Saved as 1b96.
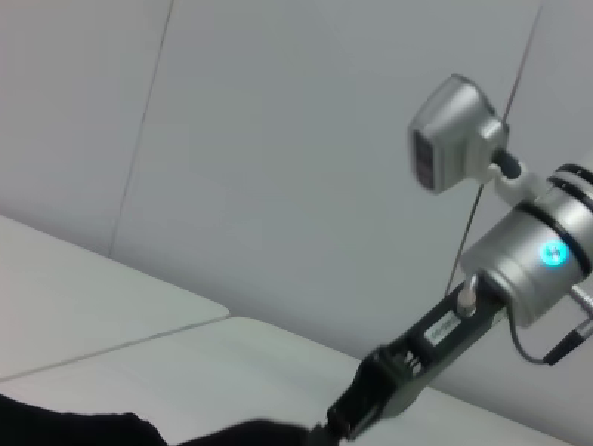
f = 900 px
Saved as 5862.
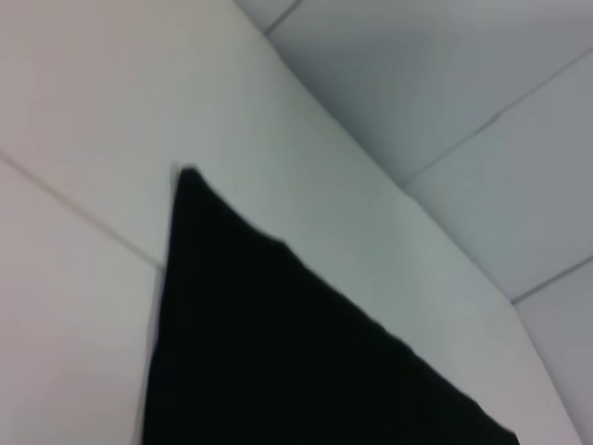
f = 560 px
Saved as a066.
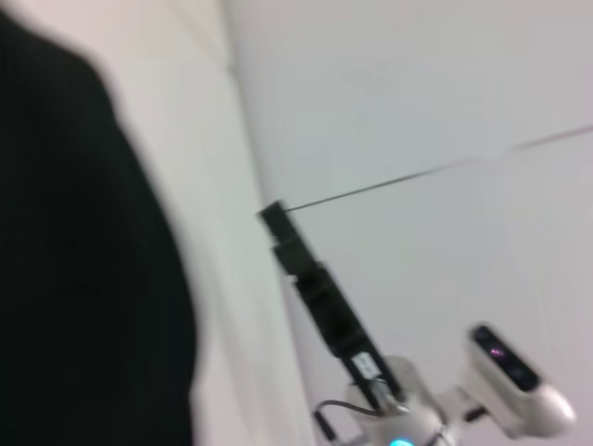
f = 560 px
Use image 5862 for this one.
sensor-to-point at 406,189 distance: 94 centimeters
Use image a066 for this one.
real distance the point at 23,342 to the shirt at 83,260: 6 centimeters
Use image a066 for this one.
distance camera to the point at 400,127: 70 centimeters
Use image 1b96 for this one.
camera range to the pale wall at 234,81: 92 centimeters
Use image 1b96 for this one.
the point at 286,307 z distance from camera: 91 centimeters
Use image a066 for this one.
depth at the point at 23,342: 22 centimeters
